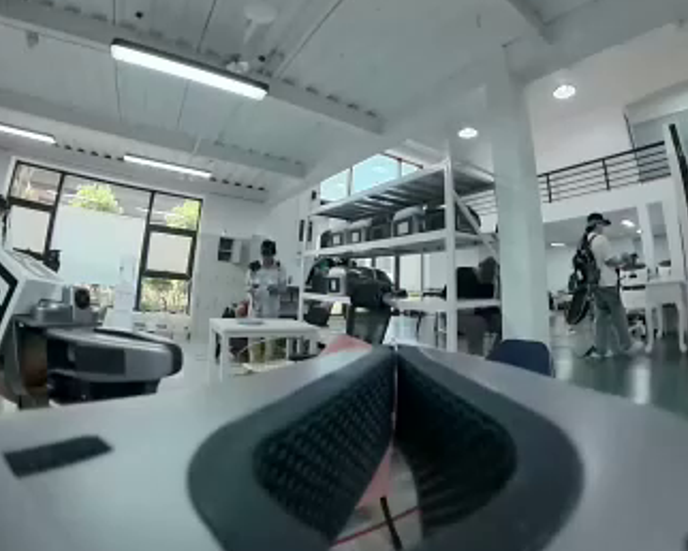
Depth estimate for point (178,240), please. 485.1 centimeters
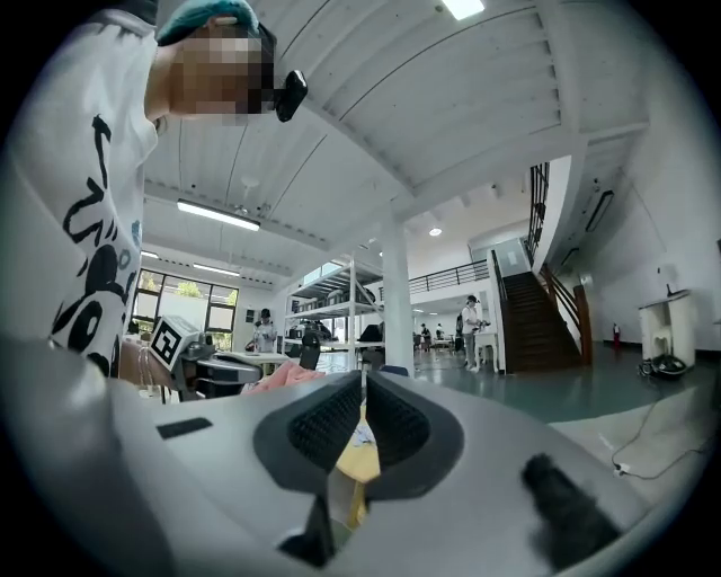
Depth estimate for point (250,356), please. 211.2 centimeters
